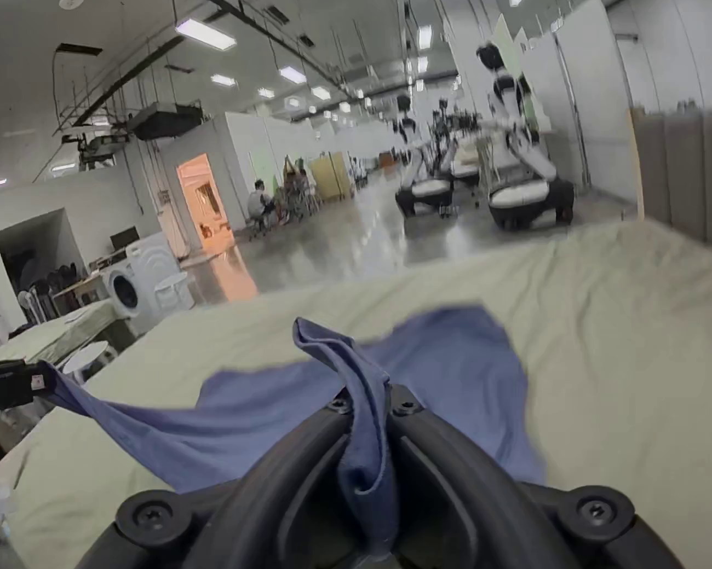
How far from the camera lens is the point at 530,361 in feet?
1.427

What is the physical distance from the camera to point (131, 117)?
18.542 ft

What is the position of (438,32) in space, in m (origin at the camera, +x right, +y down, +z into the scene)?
(2.024, -6.293, 5.873)

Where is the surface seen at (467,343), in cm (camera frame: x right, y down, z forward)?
(19.4, 10.6, 51.8)

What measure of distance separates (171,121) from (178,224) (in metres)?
2.790

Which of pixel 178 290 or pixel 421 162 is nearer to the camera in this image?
pixel 178 290

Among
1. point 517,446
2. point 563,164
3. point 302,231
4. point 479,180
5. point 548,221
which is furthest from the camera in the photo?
point 302,231

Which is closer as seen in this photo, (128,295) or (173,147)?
(128,295)

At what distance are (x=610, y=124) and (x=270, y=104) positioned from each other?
8.551 meters

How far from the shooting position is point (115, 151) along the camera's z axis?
6.046 meters

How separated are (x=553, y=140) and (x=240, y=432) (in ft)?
13.677

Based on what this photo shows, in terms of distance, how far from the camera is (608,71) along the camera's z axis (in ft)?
4.879

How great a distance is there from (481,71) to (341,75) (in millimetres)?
4548

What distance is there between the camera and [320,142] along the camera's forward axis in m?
7.760

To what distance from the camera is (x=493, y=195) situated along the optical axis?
7.740ft

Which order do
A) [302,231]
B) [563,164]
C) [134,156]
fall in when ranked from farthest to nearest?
[134,156]
[302,231]
[563,164]

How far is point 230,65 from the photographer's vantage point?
6.968 meters

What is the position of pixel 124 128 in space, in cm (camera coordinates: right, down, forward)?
(-570.3, -360.0, 554.2)

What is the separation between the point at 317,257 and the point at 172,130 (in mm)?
5868

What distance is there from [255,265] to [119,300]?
206.5 centimetres

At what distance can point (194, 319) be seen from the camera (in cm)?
112.9

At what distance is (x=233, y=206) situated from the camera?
734.0 centimetres
